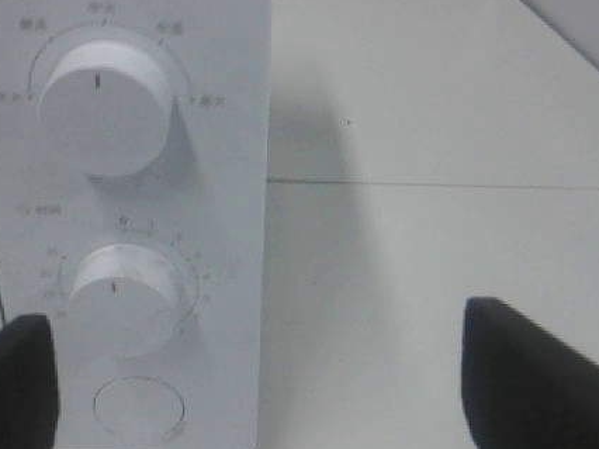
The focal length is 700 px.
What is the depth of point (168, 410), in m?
0.280
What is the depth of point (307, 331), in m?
0.378
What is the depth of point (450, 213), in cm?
48.2
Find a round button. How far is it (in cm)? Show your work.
Position in the image: (138, 407)
Edges: (94, 409), (183, 409)
Span in the image = 183 − 94 = 89 px
Physical span ≈ 3.5 cm
Distance from the camera = focal length × physical span / span in the image = 700 × 3.5 / 89 = 27.5 cm
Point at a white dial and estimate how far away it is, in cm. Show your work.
Position in the image: (128, 304)
Edges: (124, 355), (132, 244)
Span in the image = √((132 − 124)² + (355 − 244)²) = 111 px
Physical span ≈ 3.8 cm
Distance from the camera = focal length × physical span / span in the image = 700 × 3.8 / 111 = 24.0 cm
